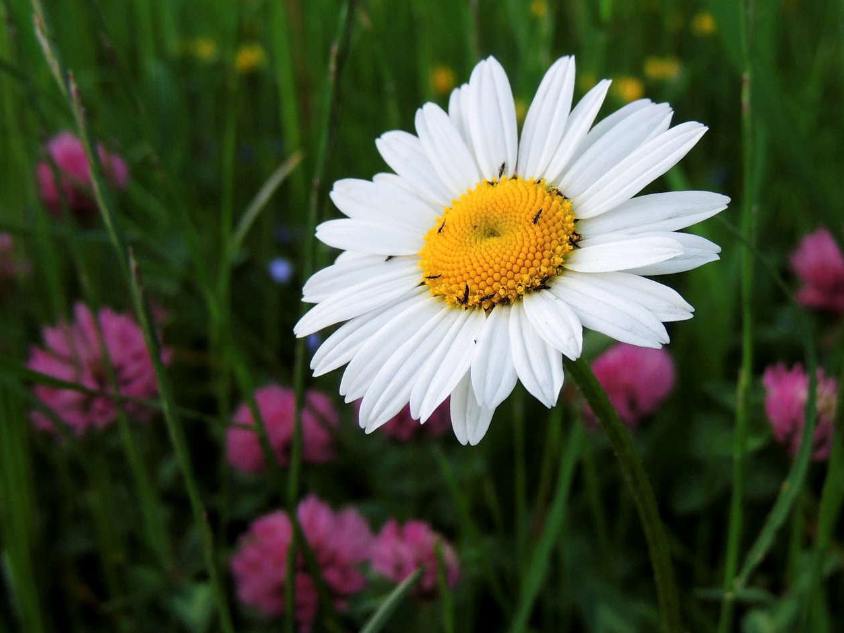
In three-dimensional space, how far apart are the magenta flower bud at (326, 546) and the spot at (442, 350)? Give it in inches. 2.7
Please give distance of the yellow disc floret at (498, 243) from the spot at (435, 145). Give it in inches. 0.7
Report the point-to-point distance between the white daisy flower at (501, 249) and the white petal at (656, 213). Give it in inches. 0.7
How far does the camera sit from the yellow disc floret at (498, 243)? Give it in inches. 5.4
